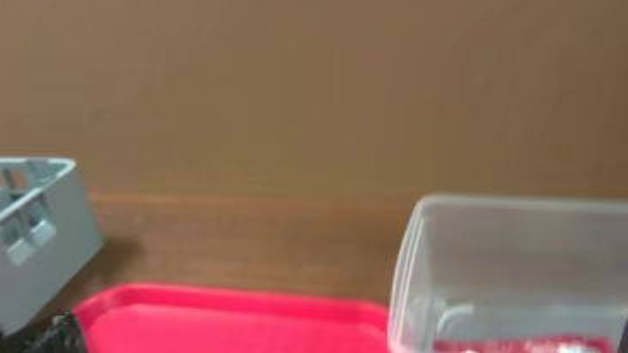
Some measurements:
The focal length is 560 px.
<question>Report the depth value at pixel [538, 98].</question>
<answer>22.6 in</answer>
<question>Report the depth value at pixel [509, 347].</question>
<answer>16.0 in</answer>
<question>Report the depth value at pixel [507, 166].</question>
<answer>24.3 in</answer>
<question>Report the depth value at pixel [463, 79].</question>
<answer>22.9 in</answer>
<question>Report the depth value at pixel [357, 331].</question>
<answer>18.4 in</answer>
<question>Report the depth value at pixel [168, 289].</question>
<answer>20.6 in</answer>
